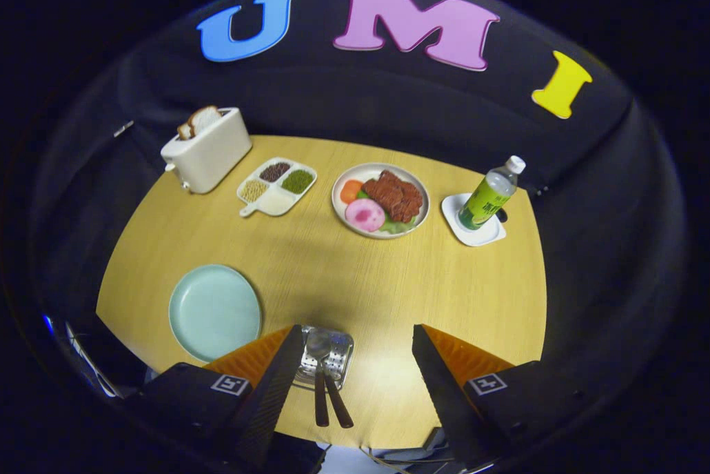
<question>Is the list [the white toaster, the green bottle seen at 495,188] already sorted by image x from largest to smallest, with x growing rightward?</question>
<answer>No</answer>
<question>Suppose the white toaster gets towed away from the green bottle seen at 495,188. Which side of the white toaster is at the front, right or left?</question>
<answer>Left</answer>
<question>If I flick the white coaster seen at 489,233 sideways toward whichever left-or-right border of the image is farthest, does it go left or right?</question>
<answer>Left</answer>
<question>Would the white coaster seen at 489,233 get closer to the centre if the camera's view shifted left?</question>
<answer>No</answer>
